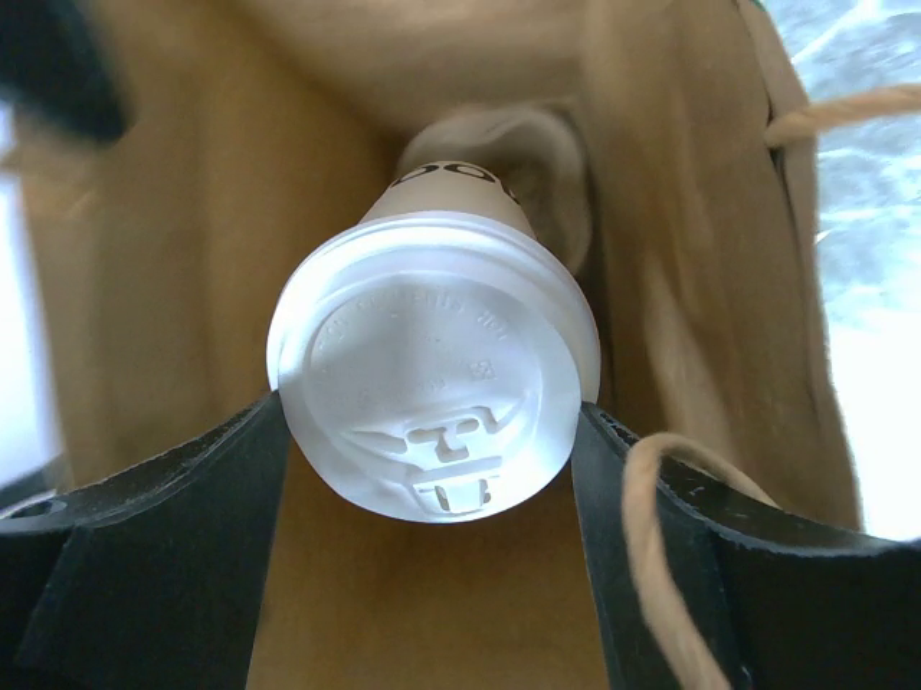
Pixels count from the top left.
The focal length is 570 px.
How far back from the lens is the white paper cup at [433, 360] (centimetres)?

~13.4 centimetres

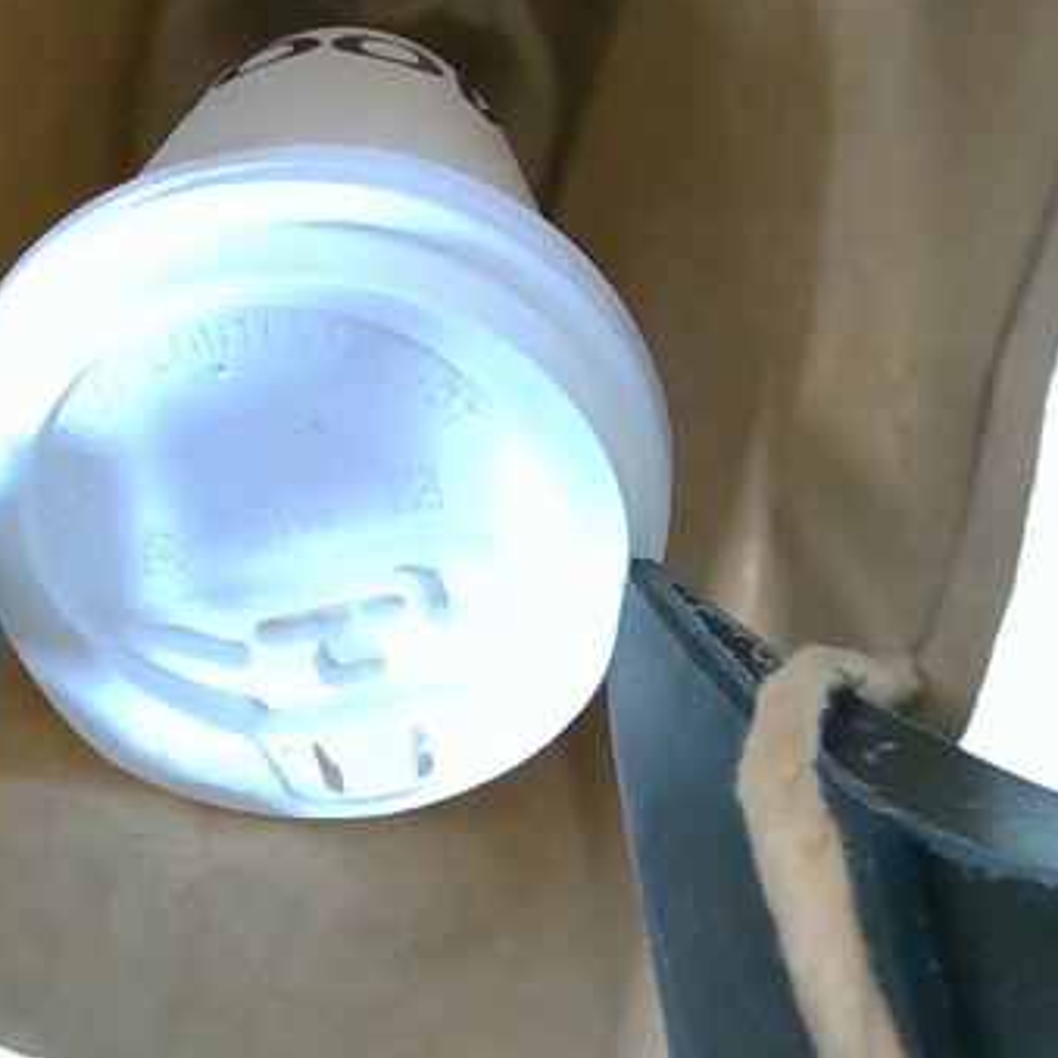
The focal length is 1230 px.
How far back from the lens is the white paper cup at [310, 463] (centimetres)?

~13.4 centimetres

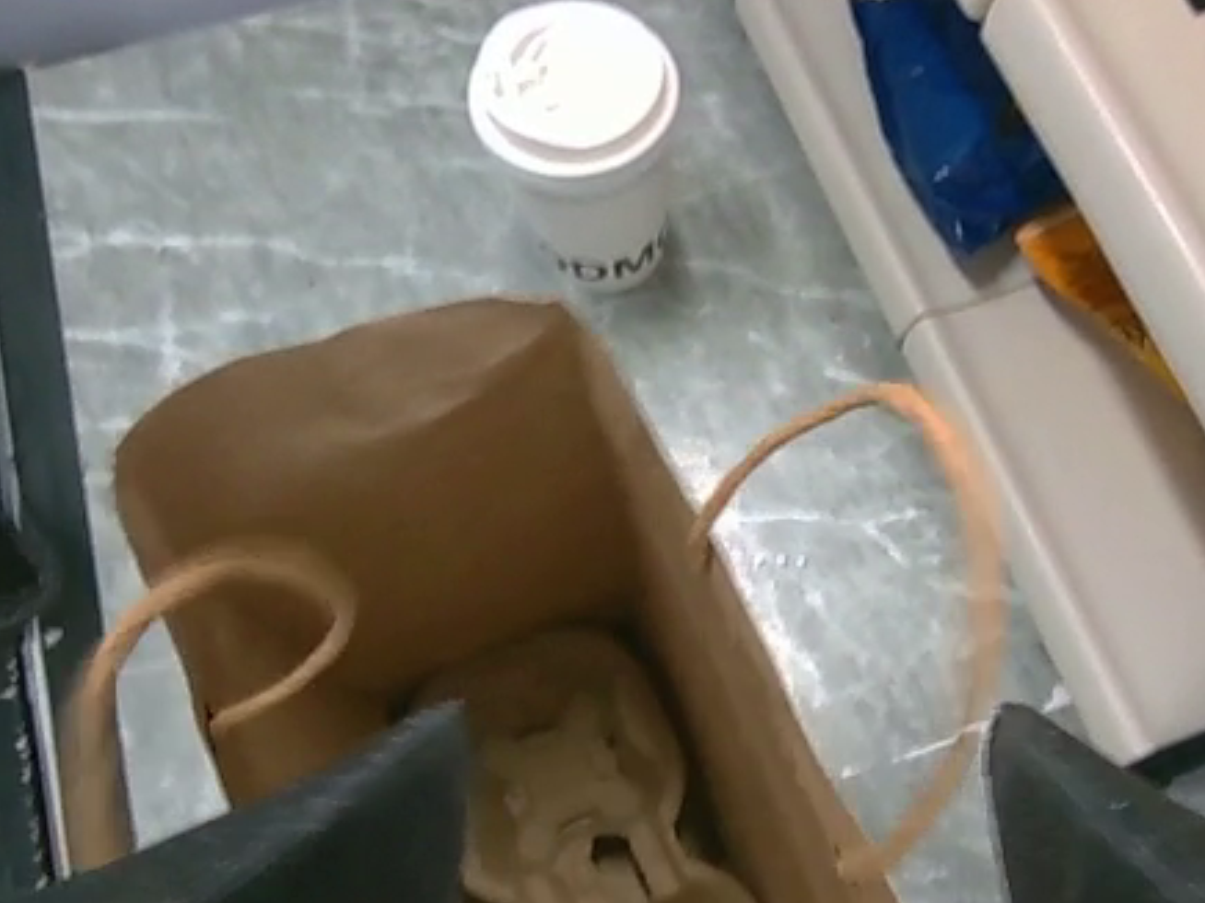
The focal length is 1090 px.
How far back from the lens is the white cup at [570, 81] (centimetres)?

~45.1 centimetres

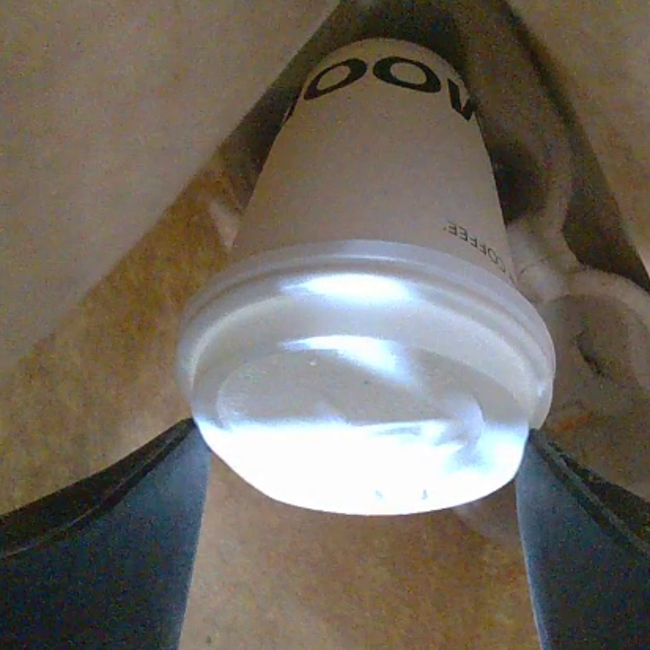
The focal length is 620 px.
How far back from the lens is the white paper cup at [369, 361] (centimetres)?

~12.0 centimetres

